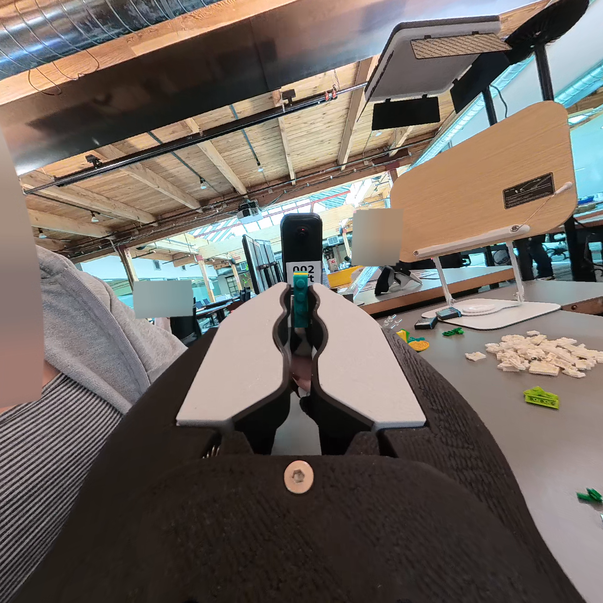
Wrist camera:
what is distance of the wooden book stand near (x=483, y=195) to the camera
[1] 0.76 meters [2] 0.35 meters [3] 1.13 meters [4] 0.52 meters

[4]

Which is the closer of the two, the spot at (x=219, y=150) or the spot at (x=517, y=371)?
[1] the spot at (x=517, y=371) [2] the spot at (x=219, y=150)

[1]

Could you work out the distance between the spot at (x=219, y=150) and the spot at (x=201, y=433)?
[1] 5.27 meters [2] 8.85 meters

[1]

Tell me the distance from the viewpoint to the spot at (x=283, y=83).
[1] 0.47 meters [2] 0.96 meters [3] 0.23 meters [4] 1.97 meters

[4]

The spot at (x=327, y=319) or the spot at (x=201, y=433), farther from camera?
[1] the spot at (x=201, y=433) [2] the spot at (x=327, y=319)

[2]

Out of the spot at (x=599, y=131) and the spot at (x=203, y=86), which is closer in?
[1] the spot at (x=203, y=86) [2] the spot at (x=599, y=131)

[1]

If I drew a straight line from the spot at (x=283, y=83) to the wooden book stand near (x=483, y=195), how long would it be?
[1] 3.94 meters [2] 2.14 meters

[2]

